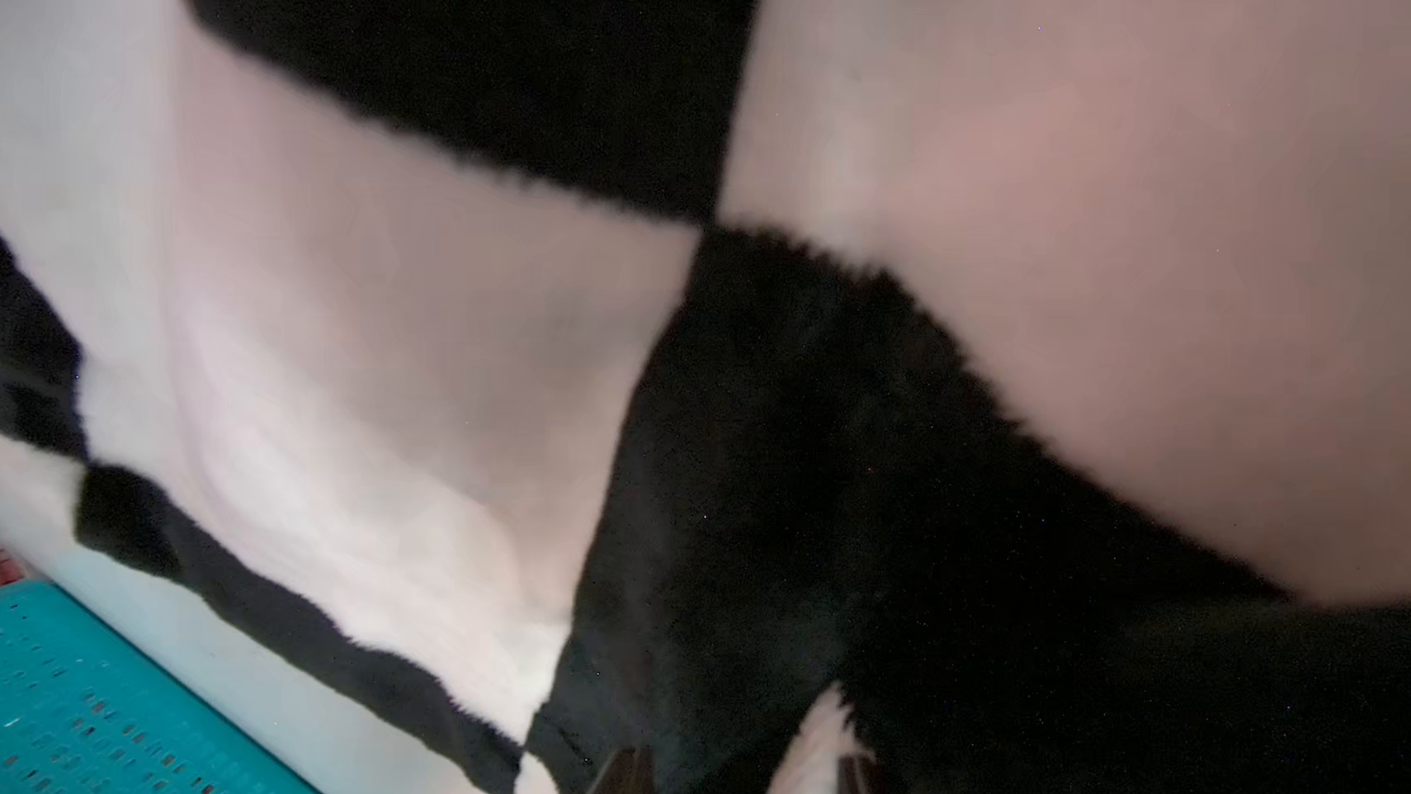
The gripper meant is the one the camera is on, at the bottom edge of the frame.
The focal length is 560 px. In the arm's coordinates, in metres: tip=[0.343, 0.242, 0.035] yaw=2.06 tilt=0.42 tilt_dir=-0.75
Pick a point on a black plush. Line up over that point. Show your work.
Black plush: pixel (570, 77)
Going straight down, the gripper lands at: (782, 752)
Offset right in the image ≈ -0.032 m
Offset up in the image ≈ 0.094 m
Image right, in the arm's axes = (cos(yaw), sin(yaw)) = (cos(2.06), sin(2.06)) = (-0.470, 0.883)
Image up, in the arm's axes = (-sin(yaw), cos(yaw)) = (-0.883, -0.470)
Move = offset right × image right + offset up × image up = -0.032 × (-0.470, 0.883) + 0.094 × (-0.883, -0.470) = (-0.068, -0.072) m
Target = tip + move = (0.343, 0.242) + (-0.068, -0.072) = (0.275, 0.170) m
Length of the move = √((-0.068)² + (-0.072)²) = 0.099 m
Lined up before moving (within 0.02 m)? 0.099 ≥ 0.02, so no
